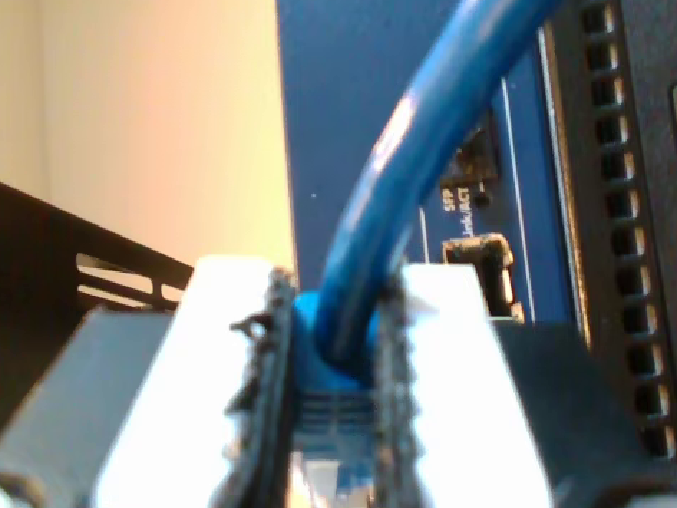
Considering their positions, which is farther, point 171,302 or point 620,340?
point 171,302

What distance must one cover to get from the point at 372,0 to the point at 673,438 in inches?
3.36

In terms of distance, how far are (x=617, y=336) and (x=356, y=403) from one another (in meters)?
0.042

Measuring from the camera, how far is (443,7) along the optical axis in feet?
0.485

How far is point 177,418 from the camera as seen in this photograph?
7.3cm

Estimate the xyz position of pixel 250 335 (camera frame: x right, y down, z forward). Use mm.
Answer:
(-9, 8, 87)

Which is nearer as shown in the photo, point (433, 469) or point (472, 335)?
point (433, 469)

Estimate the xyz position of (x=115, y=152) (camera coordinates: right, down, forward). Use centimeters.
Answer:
(-67.9, -30.7, 270.4)

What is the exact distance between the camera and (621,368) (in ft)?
0.399

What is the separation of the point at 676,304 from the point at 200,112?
2786mm

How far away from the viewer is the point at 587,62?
131 millimetres

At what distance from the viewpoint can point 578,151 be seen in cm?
12.8

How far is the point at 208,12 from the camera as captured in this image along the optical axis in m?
3.227

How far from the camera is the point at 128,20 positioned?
319.3 cm

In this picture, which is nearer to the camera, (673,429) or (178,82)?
(673,429)

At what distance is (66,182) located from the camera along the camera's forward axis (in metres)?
2.641

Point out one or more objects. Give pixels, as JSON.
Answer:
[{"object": "thin bright blue Ethernet cable", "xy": [385, 215]}]

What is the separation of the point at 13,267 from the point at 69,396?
0.290 meters
